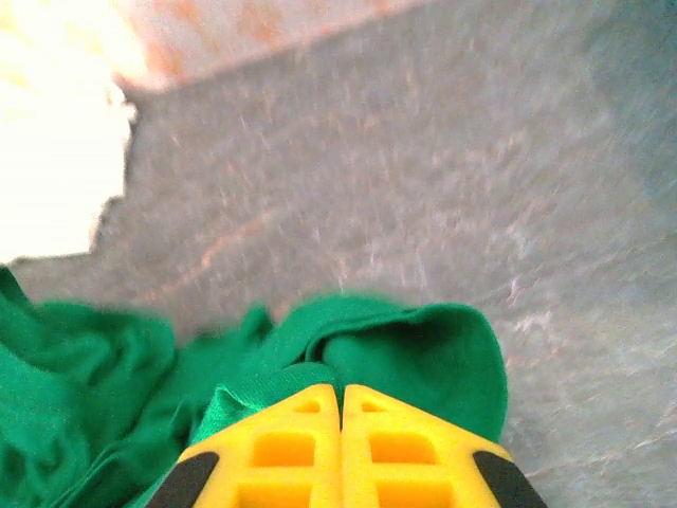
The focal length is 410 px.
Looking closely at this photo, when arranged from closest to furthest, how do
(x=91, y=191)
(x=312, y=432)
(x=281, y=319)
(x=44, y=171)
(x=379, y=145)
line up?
(x=312, y=432) < (x=281, y=319) < (x=379, y=145) < (x=91, y=191) < (x=44, y=171)

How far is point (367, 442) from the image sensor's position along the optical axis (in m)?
0.066

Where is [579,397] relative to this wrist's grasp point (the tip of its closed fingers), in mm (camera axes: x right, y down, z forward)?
(152, 60, 171)

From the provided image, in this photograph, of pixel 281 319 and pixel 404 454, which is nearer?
pixel 404 454

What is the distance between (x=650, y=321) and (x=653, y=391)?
4.4 cm

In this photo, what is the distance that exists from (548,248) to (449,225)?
7.7 centimetres

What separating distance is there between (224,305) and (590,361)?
0.998 ft

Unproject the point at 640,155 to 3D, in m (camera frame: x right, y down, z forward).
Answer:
(0.224, -0.072, 0.308)

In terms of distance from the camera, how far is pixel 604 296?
281 mm

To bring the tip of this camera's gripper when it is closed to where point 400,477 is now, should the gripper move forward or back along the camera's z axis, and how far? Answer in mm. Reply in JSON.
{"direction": "back", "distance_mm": 36}

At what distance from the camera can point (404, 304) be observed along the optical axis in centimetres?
33.1

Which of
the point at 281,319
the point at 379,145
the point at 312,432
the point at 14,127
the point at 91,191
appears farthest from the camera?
the point at 14,127

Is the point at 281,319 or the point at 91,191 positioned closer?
the point at 281,319

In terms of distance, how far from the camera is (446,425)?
0.071 metres

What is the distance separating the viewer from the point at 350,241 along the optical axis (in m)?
0.372

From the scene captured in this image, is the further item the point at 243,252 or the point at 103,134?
the point at 103,134

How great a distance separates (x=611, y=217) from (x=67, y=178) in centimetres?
61.8

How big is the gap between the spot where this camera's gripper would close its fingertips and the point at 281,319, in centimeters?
28.0

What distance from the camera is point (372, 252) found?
14.14 inches

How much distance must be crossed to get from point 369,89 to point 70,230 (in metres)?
0.399

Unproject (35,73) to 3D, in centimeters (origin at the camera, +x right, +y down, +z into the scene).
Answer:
(-41.8, -24.1, 55.7)

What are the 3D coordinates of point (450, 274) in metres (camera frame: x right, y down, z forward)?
(0.085, 0.019, 0.327)

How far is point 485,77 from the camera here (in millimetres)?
386

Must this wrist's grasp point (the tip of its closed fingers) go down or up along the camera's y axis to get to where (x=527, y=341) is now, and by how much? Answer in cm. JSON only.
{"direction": "down", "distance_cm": 2.8}

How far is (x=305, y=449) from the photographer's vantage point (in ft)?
0.231

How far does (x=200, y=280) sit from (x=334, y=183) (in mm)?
168

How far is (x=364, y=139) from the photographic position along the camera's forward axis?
16.18 inches
